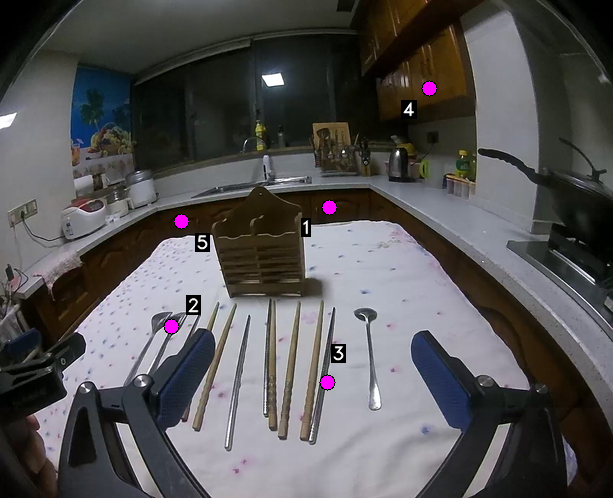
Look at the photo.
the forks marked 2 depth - 13 inches
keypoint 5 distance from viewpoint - 55 inches
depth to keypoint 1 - 55 inches
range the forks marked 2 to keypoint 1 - 47 inches
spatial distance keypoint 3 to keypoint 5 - 59 inches
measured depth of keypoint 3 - 10 inches
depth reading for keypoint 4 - 33 inches
